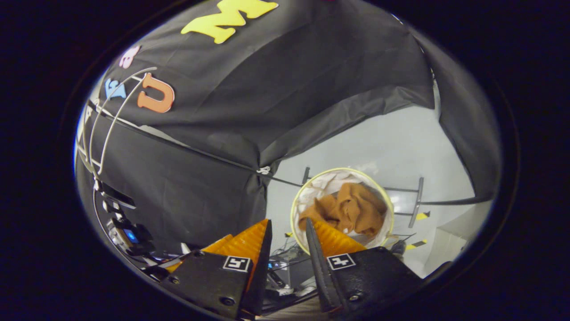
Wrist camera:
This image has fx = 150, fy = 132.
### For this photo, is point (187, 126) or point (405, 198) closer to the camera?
point (405, 198)

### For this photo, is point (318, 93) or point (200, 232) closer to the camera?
point (318, 93)

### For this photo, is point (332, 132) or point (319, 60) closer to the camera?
point (319, 60)

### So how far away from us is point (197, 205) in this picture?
1040 mm

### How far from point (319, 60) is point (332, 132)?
620 mm

